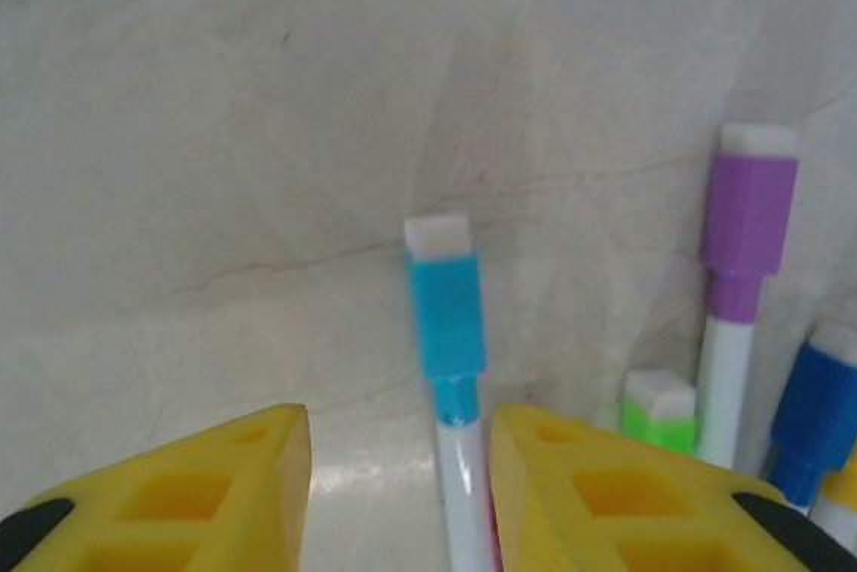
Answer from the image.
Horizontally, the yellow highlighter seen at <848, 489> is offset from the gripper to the right.
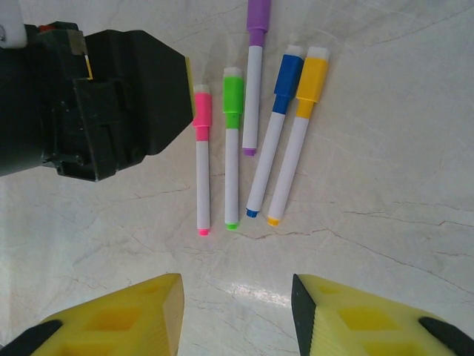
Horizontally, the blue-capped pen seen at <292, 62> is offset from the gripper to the right.
